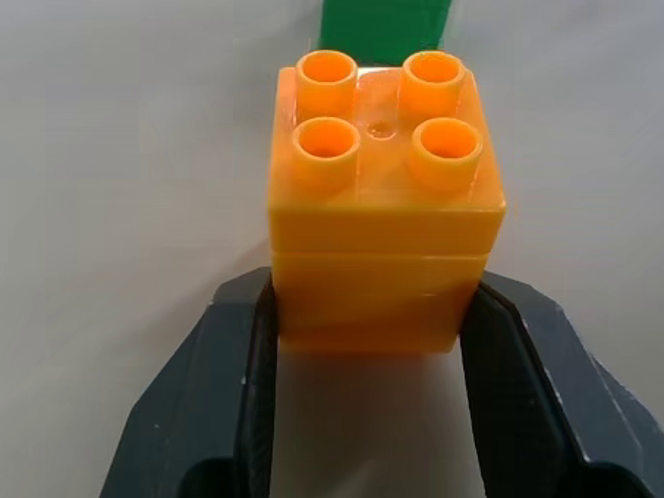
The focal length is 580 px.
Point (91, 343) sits 4.1 inches from the camera.
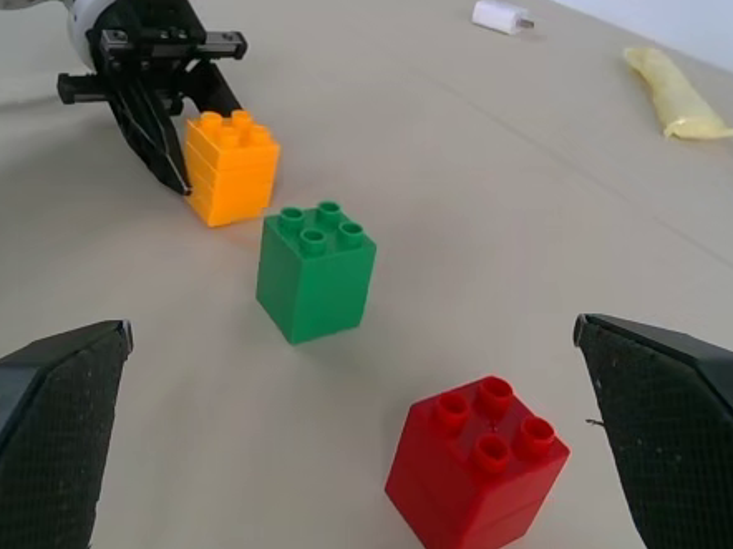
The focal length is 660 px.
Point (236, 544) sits 7.5 inches from the camera.
